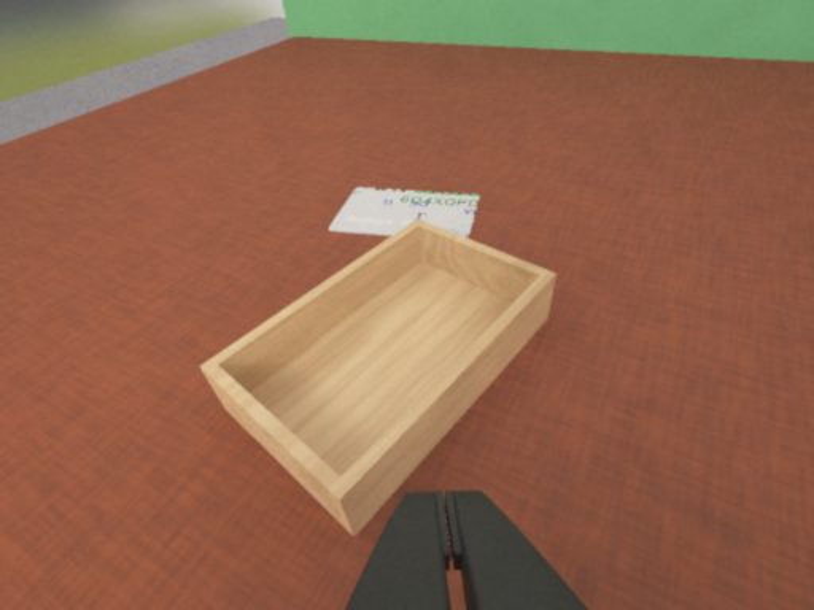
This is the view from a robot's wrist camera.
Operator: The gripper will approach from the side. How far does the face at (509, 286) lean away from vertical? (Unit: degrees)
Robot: 0
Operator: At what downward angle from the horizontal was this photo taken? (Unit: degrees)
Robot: 42
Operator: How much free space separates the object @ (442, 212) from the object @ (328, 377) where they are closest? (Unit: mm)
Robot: 21
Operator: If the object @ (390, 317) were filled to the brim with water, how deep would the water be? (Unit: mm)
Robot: 22
